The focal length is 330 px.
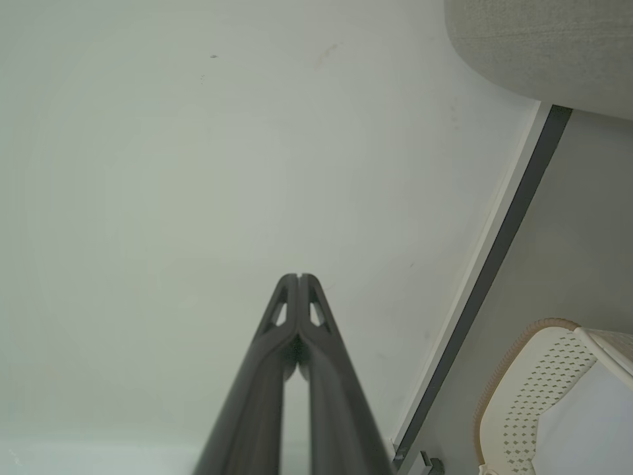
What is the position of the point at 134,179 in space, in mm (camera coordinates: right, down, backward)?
(-313, -101, -542)

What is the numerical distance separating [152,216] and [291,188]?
0.260 m

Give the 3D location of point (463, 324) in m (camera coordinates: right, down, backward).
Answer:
(0.355, 0.210, -0.774)

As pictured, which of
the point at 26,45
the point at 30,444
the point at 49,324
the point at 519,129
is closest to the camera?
the point at 26,45

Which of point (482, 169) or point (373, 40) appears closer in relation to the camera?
point (373, 40)

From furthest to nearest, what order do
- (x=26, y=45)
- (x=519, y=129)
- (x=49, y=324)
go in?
(x=49, y=324) > (x=519, y=129) > (x=26, y=45)

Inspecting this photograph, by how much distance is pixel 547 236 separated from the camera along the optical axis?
0.596 m

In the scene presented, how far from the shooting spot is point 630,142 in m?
0.467

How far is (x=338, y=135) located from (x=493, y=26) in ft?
0.957

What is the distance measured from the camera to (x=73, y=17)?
16.96 inches

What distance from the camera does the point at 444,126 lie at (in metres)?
0.562

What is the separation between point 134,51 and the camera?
1.512ft

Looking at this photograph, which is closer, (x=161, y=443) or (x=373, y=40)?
(x=373, y=40)

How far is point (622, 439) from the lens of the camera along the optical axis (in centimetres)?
36.6

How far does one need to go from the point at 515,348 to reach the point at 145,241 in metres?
0.646

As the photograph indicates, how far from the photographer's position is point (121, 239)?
58.8cm

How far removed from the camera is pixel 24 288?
0.607 m

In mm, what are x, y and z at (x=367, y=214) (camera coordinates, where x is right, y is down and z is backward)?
(95, -43, -621)

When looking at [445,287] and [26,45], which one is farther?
[445,287]

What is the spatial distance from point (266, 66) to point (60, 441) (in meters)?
1.154

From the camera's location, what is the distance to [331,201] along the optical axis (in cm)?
60.0

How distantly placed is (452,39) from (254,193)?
36.2 cm

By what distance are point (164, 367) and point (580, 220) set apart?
2.978ft
